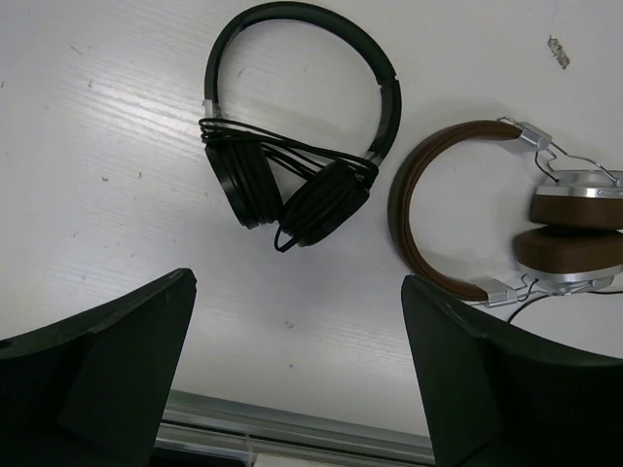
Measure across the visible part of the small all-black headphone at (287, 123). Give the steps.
Physical size ≈ 13.8 cm
Edge pixels: (205, 85), (379, 165)
Size in the image = √((379 − 205)² + (165 − 85)²) = 192 px
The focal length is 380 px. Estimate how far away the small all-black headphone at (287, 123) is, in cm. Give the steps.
Depth = focal length × physical size / size in the image = 380 × 13.8 / 192 = 27.3 cm
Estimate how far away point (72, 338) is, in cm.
8.2
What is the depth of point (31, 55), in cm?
26.5
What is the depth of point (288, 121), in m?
0.303
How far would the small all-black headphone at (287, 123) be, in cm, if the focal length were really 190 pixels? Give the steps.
Depth = focal length × physical size / size in the image = 190 × 13.8 / 192 = 13.7 cm
